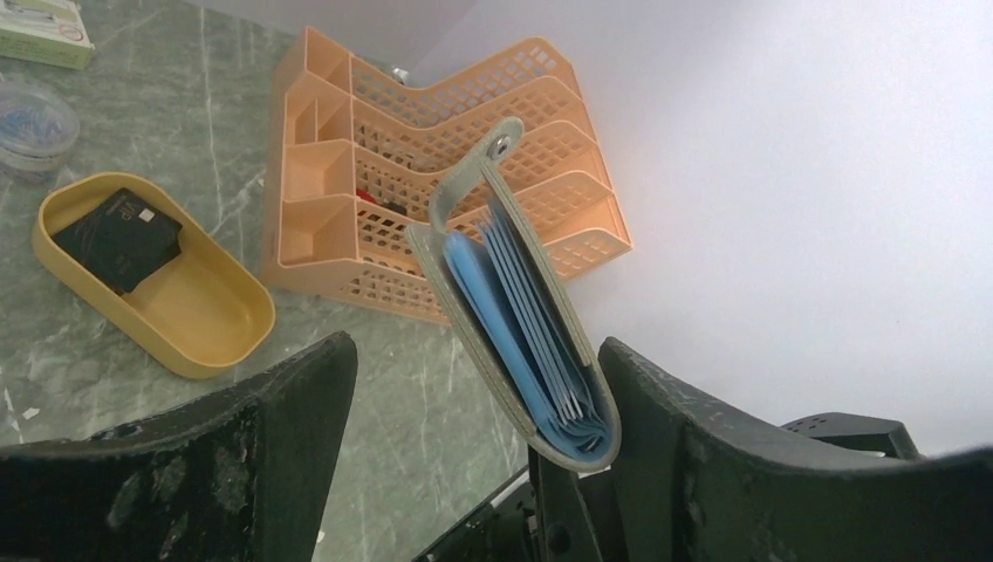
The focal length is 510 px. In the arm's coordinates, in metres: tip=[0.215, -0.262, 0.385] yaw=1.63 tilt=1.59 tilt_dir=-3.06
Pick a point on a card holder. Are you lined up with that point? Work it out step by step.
Card holder: at (494, 281)
Where the gripper would land if it went straight down: (89, 550)
Gap right in the picture ≈ -0.021 m (measured parallel to the ground, though from here the point appears right of the landing spot)
Gap up in the picture ≈ -0.006 m (measured parallel to the ground, though from here the point appears above the landing spot)
Picture right, in the arm's axes = (cos(yaw), sin(yaw)) = (cos(1.63), sin(1.63)) = (-0.059, 0.998)
Picture up, in the arm's axes = (-sin(yaw), cos(yaw)) = (-0.998, -0.059)
Move = gap right · picture right + gap up · picture up = -0.021 · (-0.059, 0.998) + (-0.006) · (-0.998, -0.059) = (0.007, -0.021) m
Goal = tip + move = (0.215, -0.262) + (0.007, -0.021) = (0.222, -0.283) m
Length of the move = √(0.007² + (-0.021)²) = 0.022 m
Lined up (within 0.02 m)? 0.022 ≥ 0.02, so no
